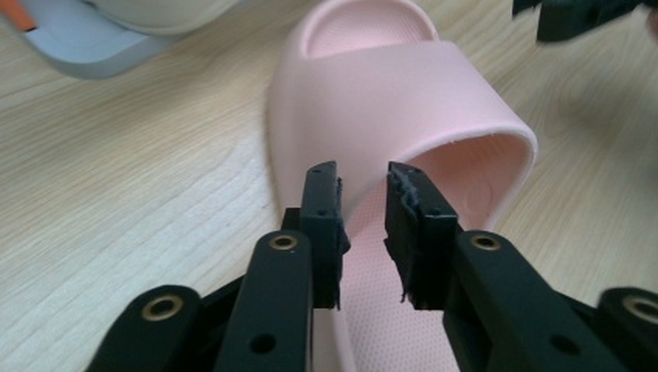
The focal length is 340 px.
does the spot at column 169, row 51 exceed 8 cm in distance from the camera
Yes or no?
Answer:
yes
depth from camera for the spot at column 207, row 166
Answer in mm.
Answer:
around 170 mm
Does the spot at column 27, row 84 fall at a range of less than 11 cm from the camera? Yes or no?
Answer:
no
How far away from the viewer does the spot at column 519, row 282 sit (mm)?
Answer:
around 61 mm
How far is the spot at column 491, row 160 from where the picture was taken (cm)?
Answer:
around 16.6 cm
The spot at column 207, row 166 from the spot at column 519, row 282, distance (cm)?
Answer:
around 14.8 cm
